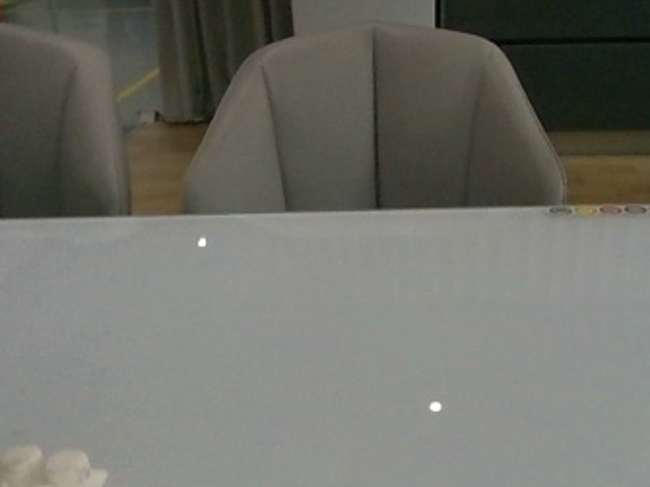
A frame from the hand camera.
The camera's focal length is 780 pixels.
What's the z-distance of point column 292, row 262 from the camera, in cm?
79.4
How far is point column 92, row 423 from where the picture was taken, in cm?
55.8
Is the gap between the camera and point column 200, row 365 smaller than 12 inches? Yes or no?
No
